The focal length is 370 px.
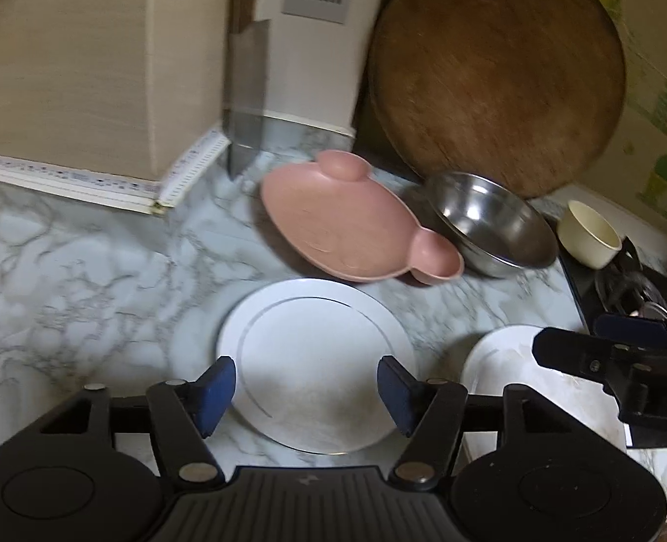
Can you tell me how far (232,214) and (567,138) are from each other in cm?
47.0

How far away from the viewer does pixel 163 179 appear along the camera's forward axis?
29.6cm

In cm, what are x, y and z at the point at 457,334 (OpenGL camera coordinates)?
(12.1, -6.1, -34.1)

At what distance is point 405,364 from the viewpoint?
0.958 feet

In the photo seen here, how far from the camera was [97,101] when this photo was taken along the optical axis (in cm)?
23.2

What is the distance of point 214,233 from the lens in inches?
14.32

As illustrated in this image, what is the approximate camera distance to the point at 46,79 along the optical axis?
21.4cm

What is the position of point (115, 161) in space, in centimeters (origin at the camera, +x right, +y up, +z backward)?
(-19.0, 9.7, -27.3)

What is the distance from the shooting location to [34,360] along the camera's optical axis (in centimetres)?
21.7

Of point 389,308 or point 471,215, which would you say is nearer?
point 389,308

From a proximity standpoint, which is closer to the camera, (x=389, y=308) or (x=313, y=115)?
(x=389, y=308)

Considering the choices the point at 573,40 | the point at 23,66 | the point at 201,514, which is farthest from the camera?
the point at 573,40

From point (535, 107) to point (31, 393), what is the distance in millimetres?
626

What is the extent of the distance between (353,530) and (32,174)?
42.6 cm

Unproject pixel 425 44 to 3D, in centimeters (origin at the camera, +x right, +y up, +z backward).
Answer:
(11.4, 26.7, -36.7)

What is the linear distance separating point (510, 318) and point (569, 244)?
0.21 meters

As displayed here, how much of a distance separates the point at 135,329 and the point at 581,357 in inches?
12.20

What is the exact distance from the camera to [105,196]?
0.941 ft

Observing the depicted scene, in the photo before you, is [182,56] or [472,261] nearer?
[182,56]

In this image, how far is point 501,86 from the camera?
394 mm

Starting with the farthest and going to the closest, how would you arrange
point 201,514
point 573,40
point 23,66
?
point 573,40 → point 23,66 → point 201,514

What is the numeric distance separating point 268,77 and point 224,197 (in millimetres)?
178

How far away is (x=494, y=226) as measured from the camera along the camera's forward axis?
1.546ft
